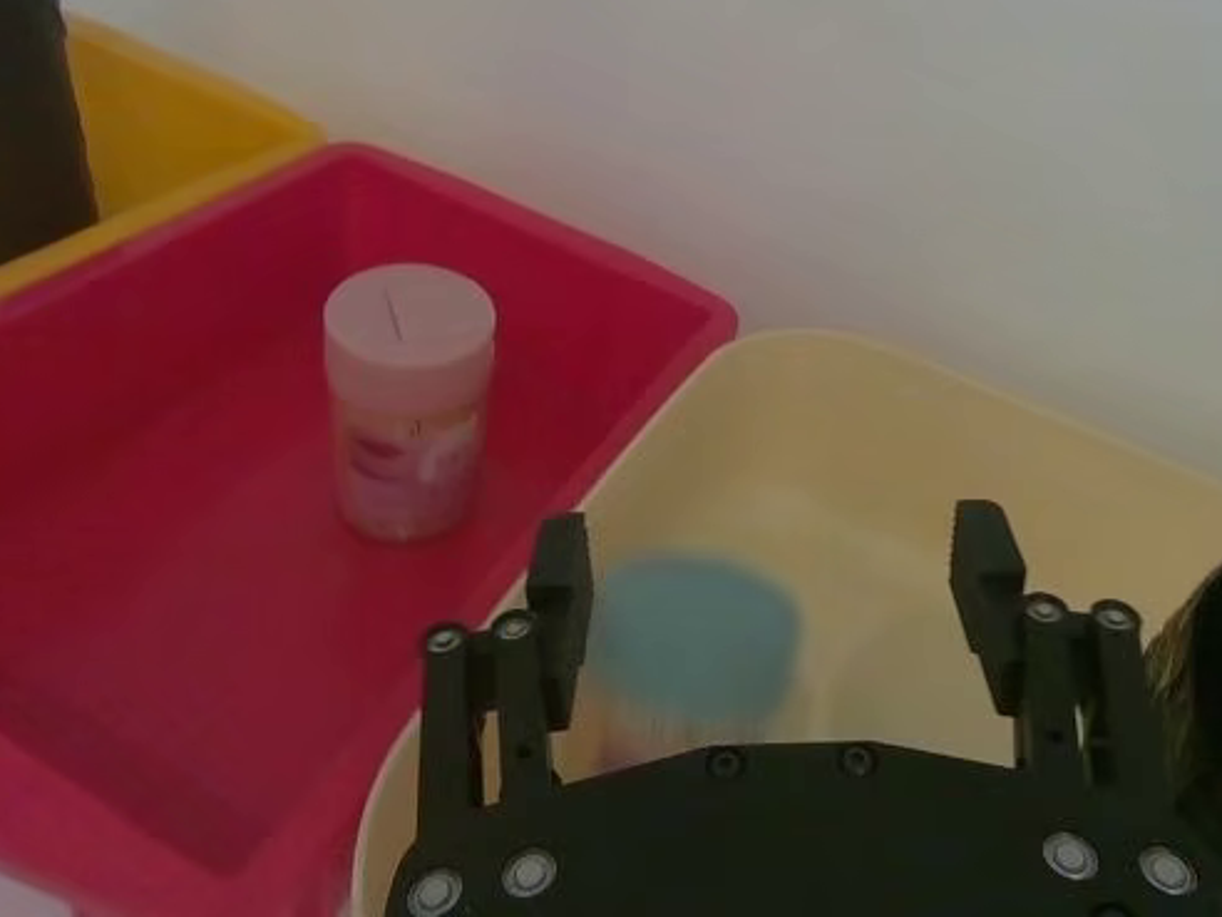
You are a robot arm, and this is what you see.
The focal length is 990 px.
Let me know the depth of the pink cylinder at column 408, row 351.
28.3cm.
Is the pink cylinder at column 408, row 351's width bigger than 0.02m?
Yes.
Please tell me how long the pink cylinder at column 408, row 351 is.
9.1cm.
